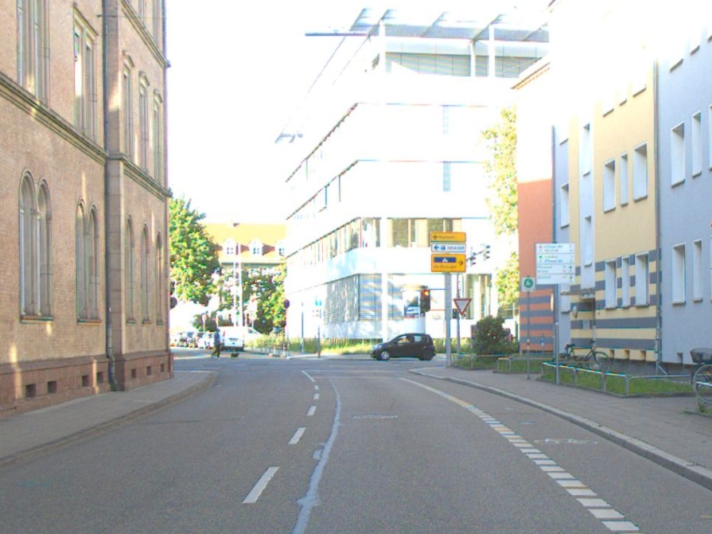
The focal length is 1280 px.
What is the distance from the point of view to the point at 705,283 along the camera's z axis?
28.8 metres

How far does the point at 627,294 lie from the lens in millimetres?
36285

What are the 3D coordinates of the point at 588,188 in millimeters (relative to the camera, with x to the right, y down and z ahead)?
(7396, -2394, 40691)

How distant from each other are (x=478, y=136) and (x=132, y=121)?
43568 millimetres

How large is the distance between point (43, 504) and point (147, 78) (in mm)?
28812

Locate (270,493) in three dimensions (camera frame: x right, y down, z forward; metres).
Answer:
(-0.79, 1.98, 11.85)

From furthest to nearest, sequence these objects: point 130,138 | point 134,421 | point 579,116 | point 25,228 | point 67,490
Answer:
point 579,116
point 130,138
point 25,228
point 134,421
point 67,490

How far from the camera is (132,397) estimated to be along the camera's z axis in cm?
3081

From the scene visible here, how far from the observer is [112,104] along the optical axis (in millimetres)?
34734

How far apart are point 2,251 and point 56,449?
22.4 feet

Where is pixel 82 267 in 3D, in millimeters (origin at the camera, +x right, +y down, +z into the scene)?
(-6658, 12, 31959)

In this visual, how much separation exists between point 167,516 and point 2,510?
1867 mm

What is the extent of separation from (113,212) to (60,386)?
24.5 ft

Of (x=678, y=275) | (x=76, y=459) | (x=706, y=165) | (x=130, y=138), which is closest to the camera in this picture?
(x=76, y=459)

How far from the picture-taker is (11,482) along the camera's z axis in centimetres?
1401

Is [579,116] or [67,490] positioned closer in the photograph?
[67,490]

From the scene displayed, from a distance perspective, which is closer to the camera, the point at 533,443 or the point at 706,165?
the point at 533,443

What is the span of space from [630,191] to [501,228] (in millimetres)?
43114

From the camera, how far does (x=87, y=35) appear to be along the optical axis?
3239 centimetres

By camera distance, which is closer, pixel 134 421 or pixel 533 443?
pixel 533 443

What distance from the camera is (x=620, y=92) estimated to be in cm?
3659

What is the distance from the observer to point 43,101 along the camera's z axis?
28.2m

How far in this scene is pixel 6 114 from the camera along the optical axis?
80.4ft
